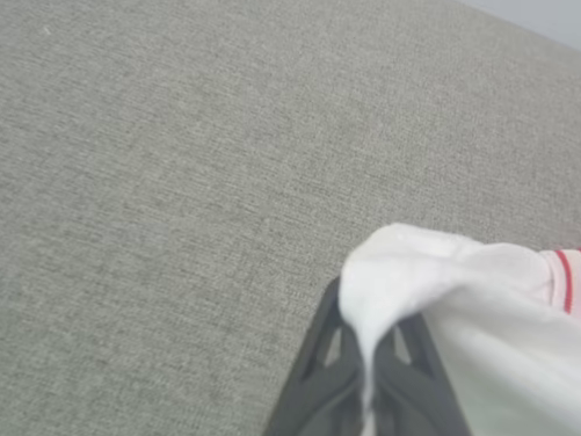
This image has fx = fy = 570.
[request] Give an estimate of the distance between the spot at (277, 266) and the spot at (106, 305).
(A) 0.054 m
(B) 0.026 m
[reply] (A)
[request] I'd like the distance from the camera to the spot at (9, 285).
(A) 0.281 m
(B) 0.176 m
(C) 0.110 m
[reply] (B)
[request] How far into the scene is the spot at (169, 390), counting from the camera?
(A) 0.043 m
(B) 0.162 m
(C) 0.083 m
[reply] (B)
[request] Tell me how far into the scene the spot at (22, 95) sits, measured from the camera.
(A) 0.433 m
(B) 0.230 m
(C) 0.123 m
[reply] (B)
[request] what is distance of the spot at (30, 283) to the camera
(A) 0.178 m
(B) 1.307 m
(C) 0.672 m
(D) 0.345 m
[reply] (A)
